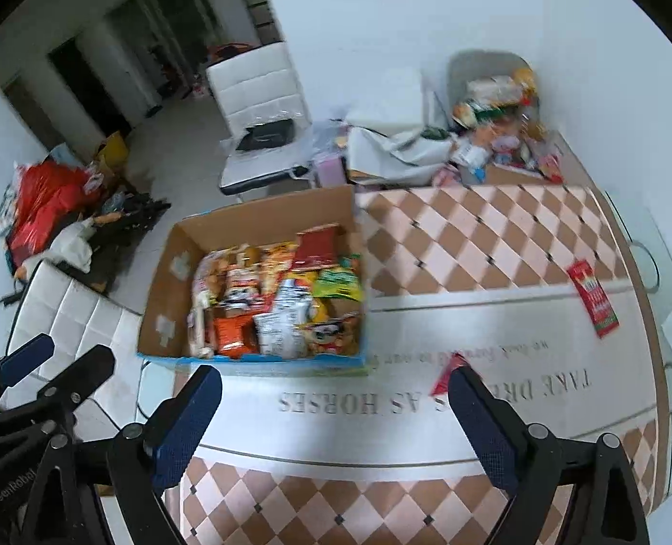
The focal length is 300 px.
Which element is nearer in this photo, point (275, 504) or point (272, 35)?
point (275, 504)

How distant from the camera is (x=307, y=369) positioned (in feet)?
1.105

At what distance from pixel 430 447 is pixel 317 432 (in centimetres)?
15.4

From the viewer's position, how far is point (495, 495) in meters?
0.262

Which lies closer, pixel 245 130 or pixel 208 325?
pixel 208 325

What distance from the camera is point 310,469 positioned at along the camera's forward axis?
0.333 m

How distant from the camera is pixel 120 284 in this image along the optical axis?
1596 millimetres

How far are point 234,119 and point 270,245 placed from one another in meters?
1.077

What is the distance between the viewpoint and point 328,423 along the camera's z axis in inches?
14.28

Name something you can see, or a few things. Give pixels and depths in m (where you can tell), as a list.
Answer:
- table (479, 239): 0.454 m
- small red packet (447, 375)

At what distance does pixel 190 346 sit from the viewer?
431 millimetres

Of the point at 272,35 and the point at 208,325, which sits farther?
the point at 272,35

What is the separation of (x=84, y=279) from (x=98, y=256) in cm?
26.6

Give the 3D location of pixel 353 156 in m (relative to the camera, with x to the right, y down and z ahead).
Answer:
(0.061, -0.398, 0.958)

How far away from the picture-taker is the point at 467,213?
484 mm

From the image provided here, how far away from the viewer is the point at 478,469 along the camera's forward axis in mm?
288

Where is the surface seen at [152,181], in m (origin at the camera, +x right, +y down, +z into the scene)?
(-1.608, -0.822, 2.167)

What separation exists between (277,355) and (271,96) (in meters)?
1.247
